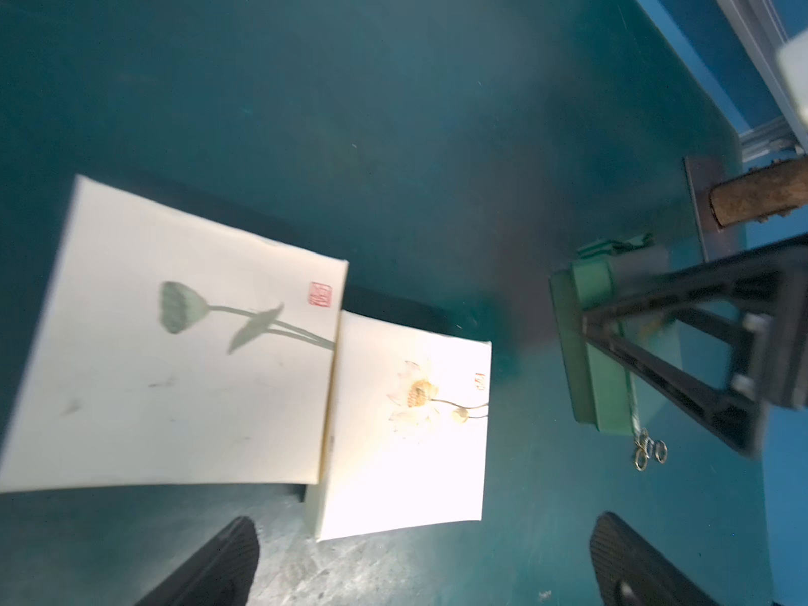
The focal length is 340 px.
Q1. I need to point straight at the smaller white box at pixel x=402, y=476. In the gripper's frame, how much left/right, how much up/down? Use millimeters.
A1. Move the gripper 10 millimeters left and 37 millimeters down.

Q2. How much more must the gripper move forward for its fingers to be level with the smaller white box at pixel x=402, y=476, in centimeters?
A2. 4.3 centimeters along the approach axis.

